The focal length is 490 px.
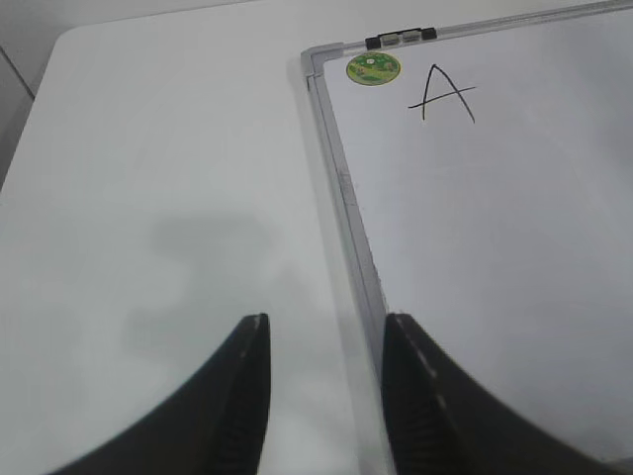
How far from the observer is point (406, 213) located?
41.1cm

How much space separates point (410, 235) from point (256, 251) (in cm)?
12.7

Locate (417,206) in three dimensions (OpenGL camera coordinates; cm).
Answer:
(8.6, 1.3, -41.5)

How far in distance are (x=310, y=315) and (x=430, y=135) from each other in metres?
0.218

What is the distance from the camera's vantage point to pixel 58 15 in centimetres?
63.0

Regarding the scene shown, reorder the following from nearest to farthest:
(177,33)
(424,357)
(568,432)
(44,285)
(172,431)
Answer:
(172,431), (424,357), (568,432), (44,285), (177,33)

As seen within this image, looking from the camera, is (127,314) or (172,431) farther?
(127,314)

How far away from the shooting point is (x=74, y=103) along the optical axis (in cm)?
54.5

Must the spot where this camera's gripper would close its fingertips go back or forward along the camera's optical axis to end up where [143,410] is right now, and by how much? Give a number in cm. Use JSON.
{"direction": "forward", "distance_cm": 20.8}

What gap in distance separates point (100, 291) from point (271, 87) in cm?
27.8

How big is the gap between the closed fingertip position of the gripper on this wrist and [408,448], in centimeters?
3.4

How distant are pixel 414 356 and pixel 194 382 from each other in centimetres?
4.1

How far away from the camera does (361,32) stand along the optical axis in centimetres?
58.6

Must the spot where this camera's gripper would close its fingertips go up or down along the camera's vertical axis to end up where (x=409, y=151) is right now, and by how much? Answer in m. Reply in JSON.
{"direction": "up", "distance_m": 0.097}

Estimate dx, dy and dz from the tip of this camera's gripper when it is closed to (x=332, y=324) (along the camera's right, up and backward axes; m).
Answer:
(0.010, -0.043, -0.235)

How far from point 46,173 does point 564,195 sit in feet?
1.560

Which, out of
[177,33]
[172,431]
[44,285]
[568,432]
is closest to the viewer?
[172,431]

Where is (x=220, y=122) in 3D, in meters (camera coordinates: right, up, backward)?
(-0.100, 0.103, -0.506)

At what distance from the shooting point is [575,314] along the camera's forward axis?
1.129 feet

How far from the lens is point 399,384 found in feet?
0.324

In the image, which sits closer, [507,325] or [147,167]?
[507,325]

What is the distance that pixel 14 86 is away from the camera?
63.9 cm

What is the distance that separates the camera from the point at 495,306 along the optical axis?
1.157ft

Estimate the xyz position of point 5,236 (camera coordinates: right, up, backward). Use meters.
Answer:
(-0.275, -0.013, -0.434)

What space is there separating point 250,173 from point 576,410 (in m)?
0.315

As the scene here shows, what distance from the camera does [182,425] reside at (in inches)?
2.87

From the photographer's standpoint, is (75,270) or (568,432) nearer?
(568,432)
